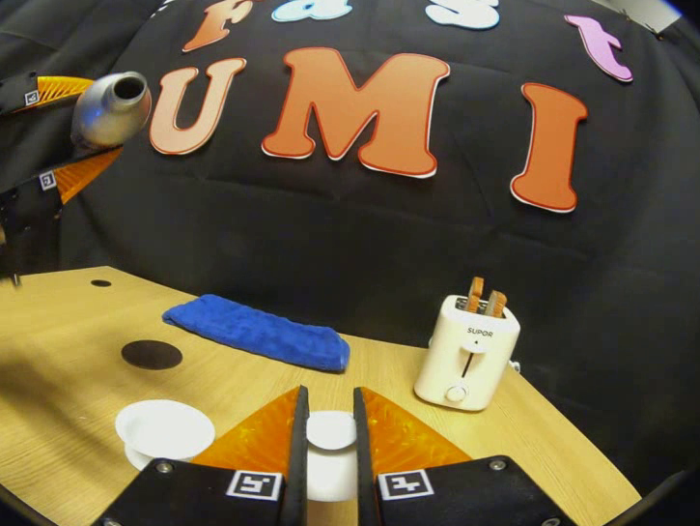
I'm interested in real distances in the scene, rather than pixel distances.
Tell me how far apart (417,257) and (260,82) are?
0.560 meters

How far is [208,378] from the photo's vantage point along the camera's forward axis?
14.49 inches

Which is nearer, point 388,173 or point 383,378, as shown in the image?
point 383,378

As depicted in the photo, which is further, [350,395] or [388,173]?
[388,173]

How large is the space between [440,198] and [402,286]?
202 mm

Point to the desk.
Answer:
[26,355]

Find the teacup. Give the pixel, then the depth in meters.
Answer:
(162, 430), 0.178 meters

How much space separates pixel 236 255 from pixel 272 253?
93 mm

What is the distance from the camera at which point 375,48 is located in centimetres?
50.4

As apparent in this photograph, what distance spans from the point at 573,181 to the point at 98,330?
2.911ft

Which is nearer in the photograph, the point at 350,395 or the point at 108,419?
the point at 108,419

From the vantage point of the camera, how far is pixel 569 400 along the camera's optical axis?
501mm

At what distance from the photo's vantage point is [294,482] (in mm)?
71

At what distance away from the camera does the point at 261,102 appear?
580 millimetres

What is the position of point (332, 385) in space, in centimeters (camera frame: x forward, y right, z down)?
(43.3, -2.3, 20.9)

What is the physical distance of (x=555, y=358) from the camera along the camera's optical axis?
1.681ft

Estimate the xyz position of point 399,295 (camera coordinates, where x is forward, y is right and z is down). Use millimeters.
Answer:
(594, 97, 72)

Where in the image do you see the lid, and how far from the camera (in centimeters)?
[331,430], 10.8 centimeters

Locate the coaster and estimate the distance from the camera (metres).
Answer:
[151,355], 0.373 metres

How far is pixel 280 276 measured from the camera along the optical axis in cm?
63.9

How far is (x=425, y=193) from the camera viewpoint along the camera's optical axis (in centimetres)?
53.9
